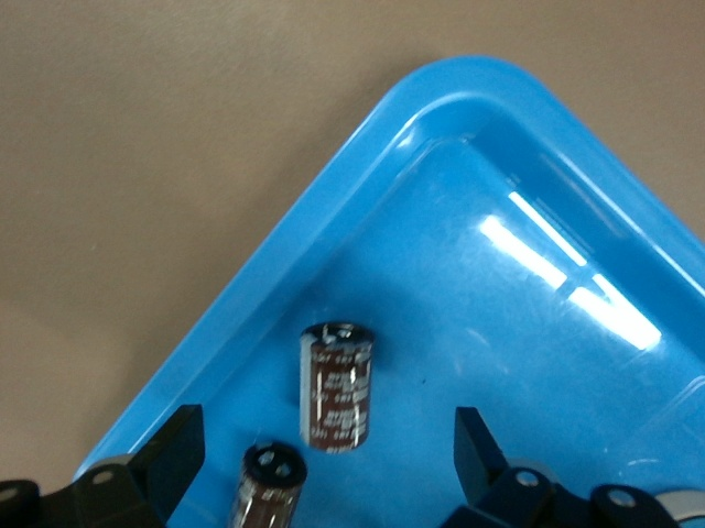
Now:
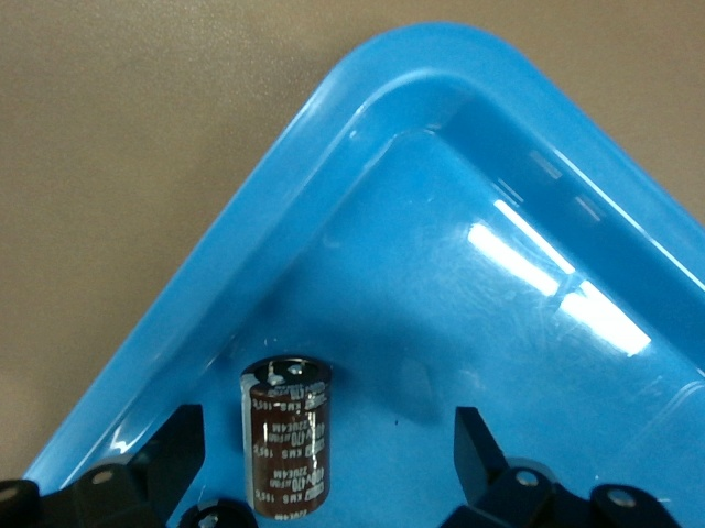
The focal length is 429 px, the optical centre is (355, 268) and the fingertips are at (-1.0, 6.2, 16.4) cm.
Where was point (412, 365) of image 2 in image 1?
[439, 332]
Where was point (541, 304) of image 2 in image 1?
[549, 285]
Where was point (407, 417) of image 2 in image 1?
[432, 377]
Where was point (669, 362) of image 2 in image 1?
[679, 355]
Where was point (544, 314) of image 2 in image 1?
[552, 293]
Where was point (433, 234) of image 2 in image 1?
[460, 224]
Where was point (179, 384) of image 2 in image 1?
[250, 342]
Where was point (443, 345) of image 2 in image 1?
[466, 316]
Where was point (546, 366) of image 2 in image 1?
[555, 340]
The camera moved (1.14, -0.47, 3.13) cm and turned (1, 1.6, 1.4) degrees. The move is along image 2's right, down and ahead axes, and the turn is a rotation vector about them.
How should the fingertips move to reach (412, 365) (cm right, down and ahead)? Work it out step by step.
Match in image 1: (439, 332)
Lens distortion: small
With the camera's turn undone = (439, 332) rotated by (-1, -1.6, -1.4) degrees = (428, 337)
Disparity in y = 337 - 365 = -28 px
Pixels from centre = 337 - 268 = 69 px
Depth = (focal length * move down - pixels from centre * move ahead) / disparity = (429 * (-0.47) - 69 * 3.13) / (-28) = (-201.63 - 215.97) / (-28) = -417.6 / (-28) = 14.9 cm
Right of the camera = (x - centre x) * depth / focal length = (412 - 355) * 14.9 / 429 = 2.0 cm
Down from the camera = (y - centre y) * depth / focal length = (365 - 268) * 14.9 / 429 = 3.4 cm
From the fingertips = (right, down, depth) - fingertips = (2.0, 3.4, 14.9) - (-1.0, 6.2, 16.4) = (3.0, -2.8, -1.5) cm
If I closed now, would that point be between the fingertips? no
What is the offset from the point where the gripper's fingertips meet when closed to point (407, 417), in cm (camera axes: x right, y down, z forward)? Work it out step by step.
Match in image 1: (432, 377)
Lens distortion: small
With the camera's turn undone = (432, 377) rotated by (-1, -1.6, -1.4) degrees = (423, 383)
Disparity in y = 383 - 417 = -34 px
Pixels from centre = 383 - 268 = 115 px
Depth = (focal length * move down - pixels from centre * move ahead) / disparity = (429 * (-0.47) - 115 * 3.13) / (-34) = (-201.63 - 359.95) / (-34) = -561.58 / (-34) = 16.5 cm
Right of the camera = (x - centre x) * depth / focal length = (407 - 355) * 16.5 / 429 = 2.0 cm
Down from the camera = (y - centre y) * depth / focal length = (417 - 268) * 16.5 / 429 = 5.7 cm
From the fingertips = (right, down, depth) - fingertips = (2.0, 5.7, 16.5) - (-1.0, 6.2, 16.4) = (3.0, -0.5, 0.1) cm
If I closed now, would that point be between the fingertips? maybe
